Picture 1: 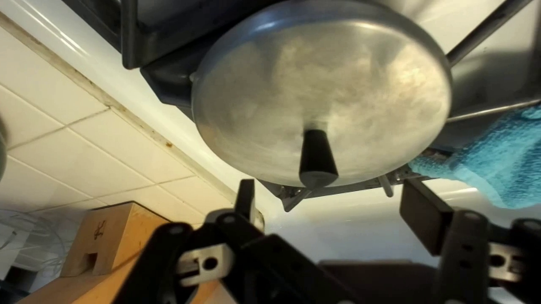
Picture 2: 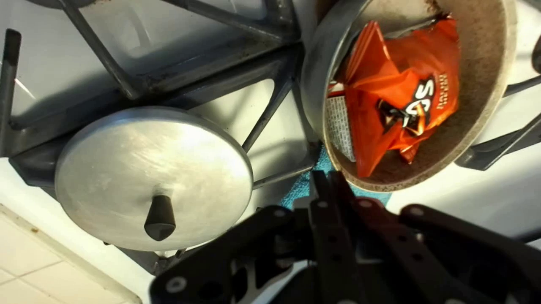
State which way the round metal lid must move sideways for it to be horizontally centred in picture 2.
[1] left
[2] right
2
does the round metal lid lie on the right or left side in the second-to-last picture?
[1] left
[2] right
2
